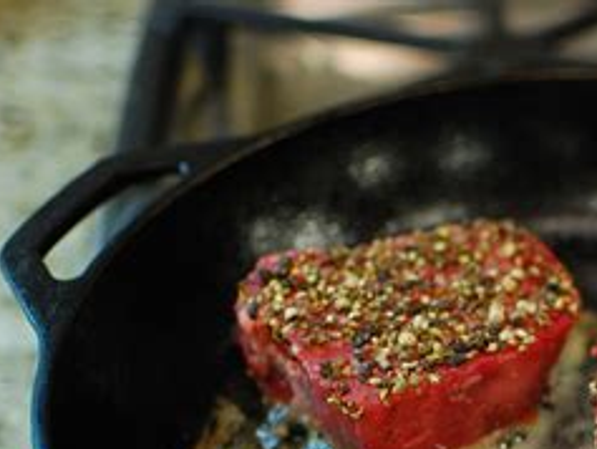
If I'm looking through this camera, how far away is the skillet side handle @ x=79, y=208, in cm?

about 61.9 cm

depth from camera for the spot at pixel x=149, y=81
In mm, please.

about 775 mm

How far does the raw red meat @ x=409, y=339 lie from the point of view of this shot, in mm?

about 611 mm

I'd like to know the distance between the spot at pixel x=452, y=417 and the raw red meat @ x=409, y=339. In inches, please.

about 1.1 in

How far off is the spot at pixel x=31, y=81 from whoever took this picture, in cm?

about 84.4 cm

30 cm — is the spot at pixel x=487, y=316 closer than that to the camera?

no

